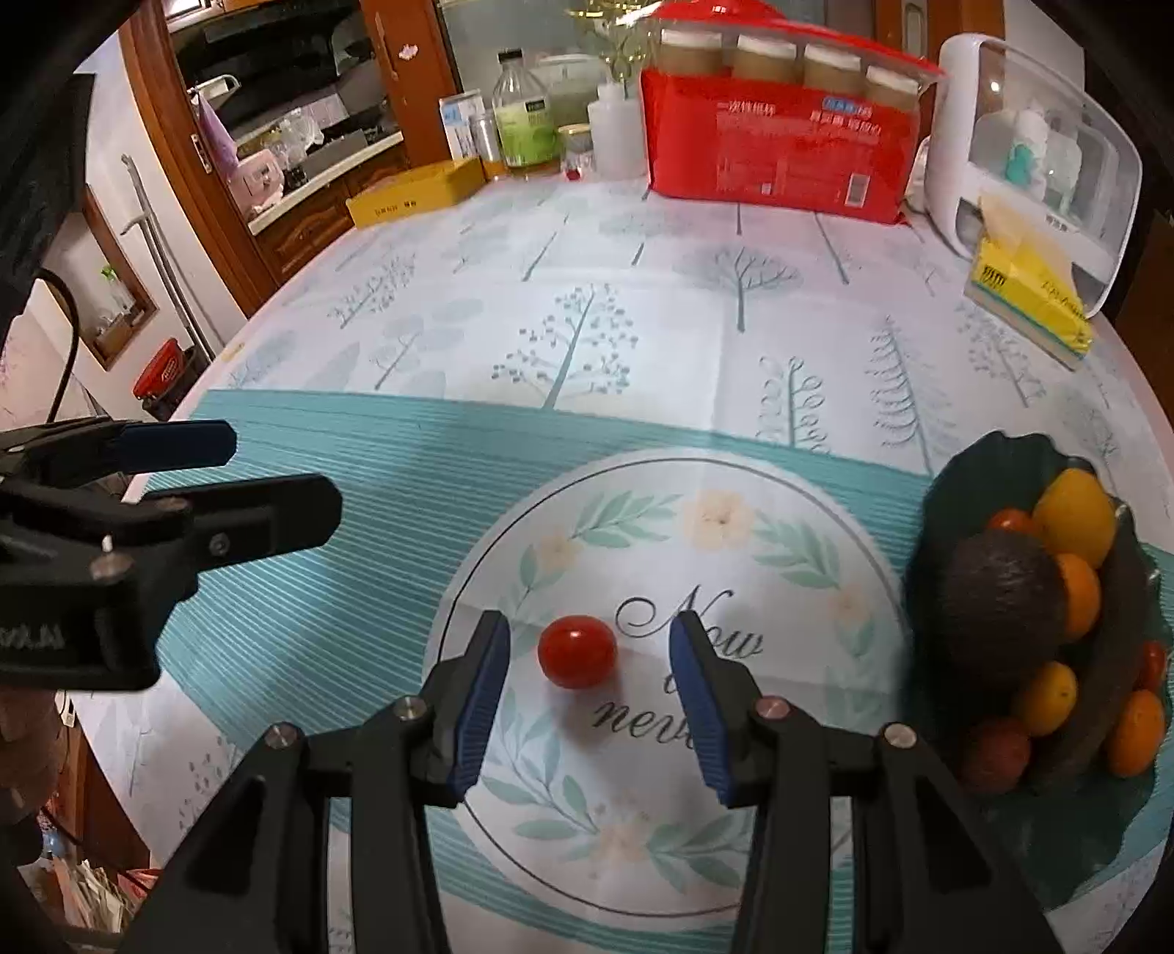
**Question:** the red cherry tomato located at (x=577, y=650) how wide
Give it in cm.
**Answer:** approx. 2.7 centimeters

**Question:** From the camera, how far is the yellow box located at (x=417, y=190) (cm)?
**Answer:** approx. 44.2 centimeters

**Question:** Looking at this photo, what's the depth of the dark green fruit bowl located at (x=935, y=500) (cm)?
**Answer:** approx. 14.9 centimeters

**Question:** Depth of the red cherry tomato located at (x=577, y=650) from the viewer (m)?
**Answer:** approx. 0.144 meters

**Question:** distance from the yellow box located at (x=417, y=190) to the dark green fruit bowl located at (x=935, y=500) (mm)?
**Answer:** approx. 619 millimeters

